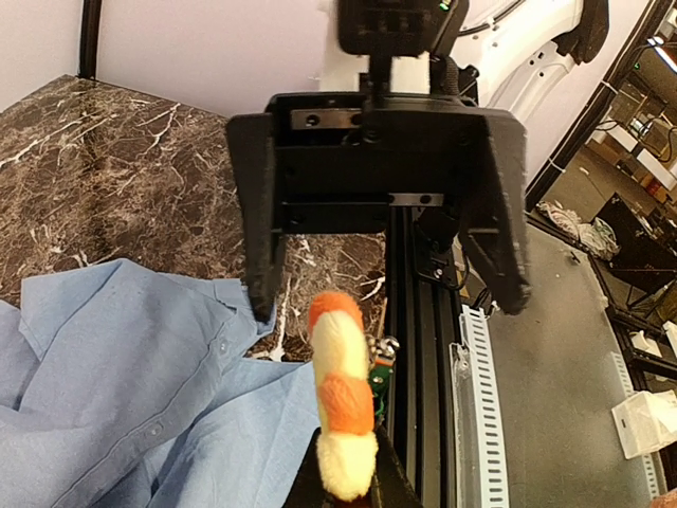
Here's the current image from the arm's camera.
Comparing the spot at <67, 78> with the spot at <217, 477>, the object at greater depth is the spot at <67, 78>.
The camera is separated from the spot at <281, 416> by 282 mm.
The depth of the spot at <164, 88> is 653 mm.
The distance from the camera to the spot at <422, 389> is 362 mm.
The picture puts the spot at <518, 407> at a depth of 382 mm.
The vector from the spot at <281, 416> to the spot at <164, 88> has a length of 682 mm.
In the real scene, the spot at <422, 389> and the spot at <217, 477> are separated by 238 mm, point to point.
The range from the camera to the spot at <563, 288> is 610 mm.
